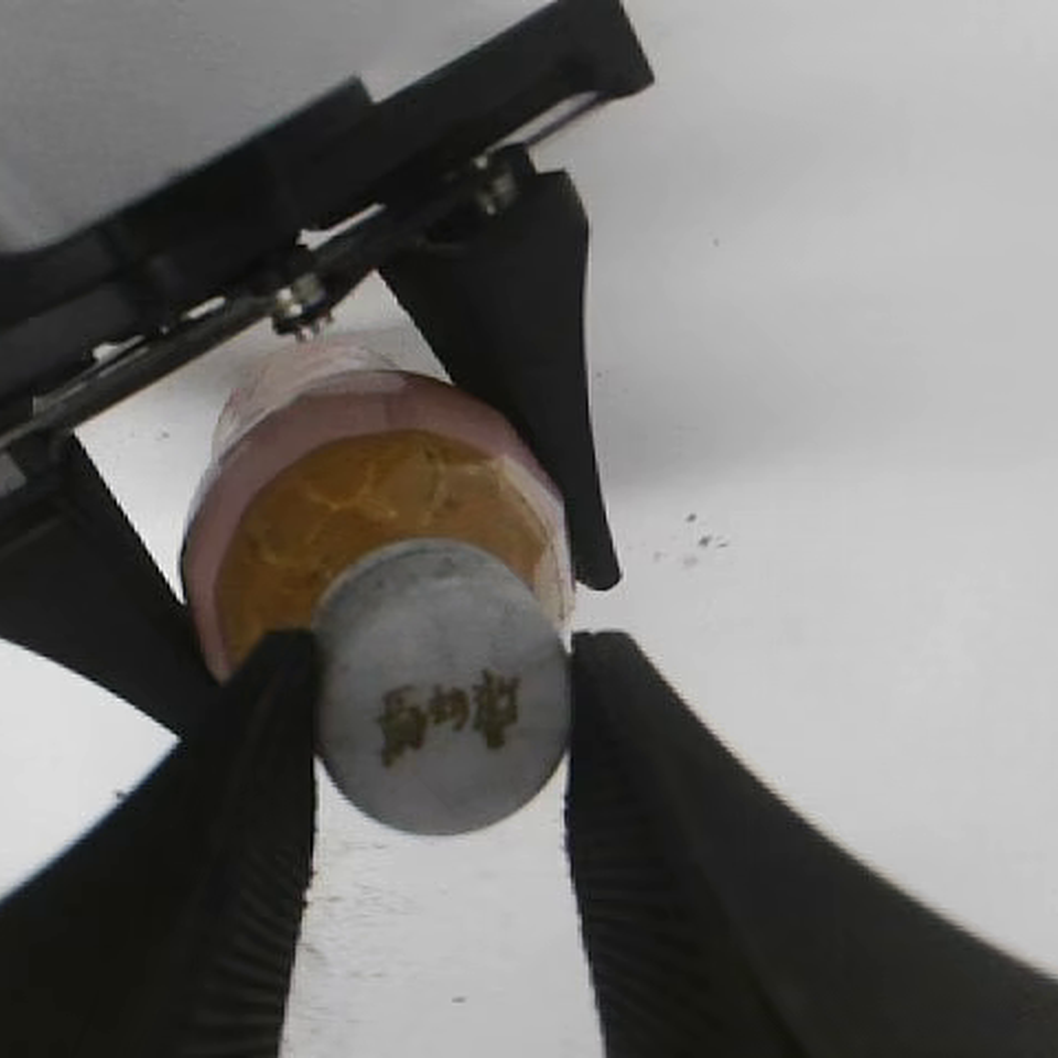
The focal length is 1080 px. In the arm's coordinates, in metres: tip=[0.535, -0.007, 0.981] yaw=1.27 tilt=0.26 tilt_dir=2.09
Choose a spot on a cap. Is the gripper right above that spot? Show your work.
Cap: at (446, 715)
Where the gripper would land: (447, 714)
Error right in the image ≈ -0.002 m
Error up in the image ≈ 0.004 m
Image right, in the arm's axes = (cos(yaw), sin(yaw)) = (cos(1.27), sin(1.27)) = (0.296, 0.955)
Image up, in the arm's axes = (-sin(yaw), cos(yaw)) = (-0.955, 0.296)
Move = error right × image right + error up × image up = -0.002 × (0.296, 0.955) + 0.004 × (-0.955, 0.296) = (-0.004, -0.001) m
Target = tip + move = (0.535, -0.007) + (-0.004, -0.001) = (0.531, -0.008) m
Distance to move = √((-0.004)² + (-0.001)²) = 0.004 m
Lined up (within 0.02 m)? 0.004 < 0.02, so yes
